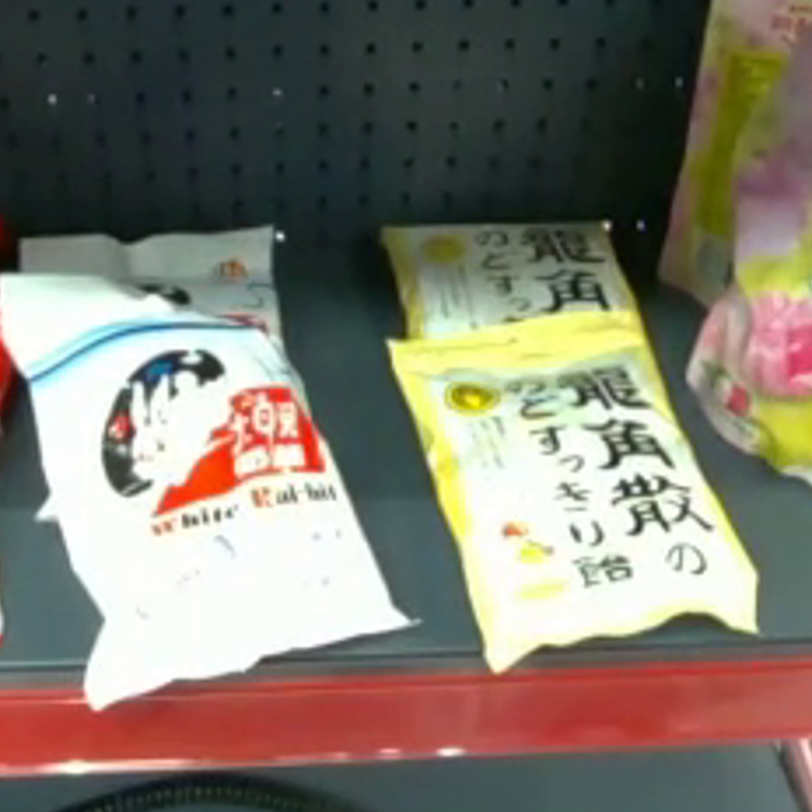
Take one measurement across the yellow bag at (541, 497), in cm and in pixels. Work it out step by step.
Physical span ≈ 11.6 cm
Opposite edges: (452, 526), (689, 450)
Span in pixels = √((689 - 452)² + (526 - 450)²) = 249 px
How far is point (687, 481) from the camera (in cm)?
50.7
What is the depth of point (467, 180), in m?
0.629
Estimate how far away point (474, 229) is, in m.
0.629
